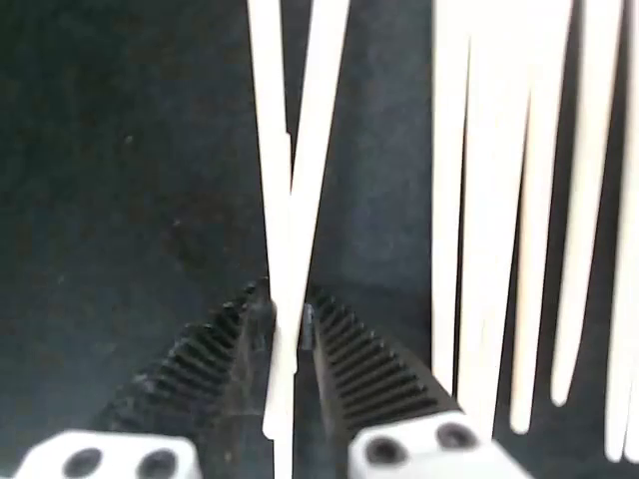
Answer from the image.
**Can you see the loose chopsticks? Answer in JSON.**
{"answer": true}

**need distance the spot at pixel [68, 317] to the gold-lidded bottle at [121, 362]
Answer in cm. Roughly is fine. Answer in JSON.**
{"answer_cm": null}

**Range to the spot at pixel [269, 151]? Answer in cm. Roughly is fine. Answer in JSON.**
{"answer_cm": 11}

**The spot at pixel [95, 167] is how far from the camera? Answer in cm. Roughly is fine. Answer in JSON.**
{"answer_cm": 11}

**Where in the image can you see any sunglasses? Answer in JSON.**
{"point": null}

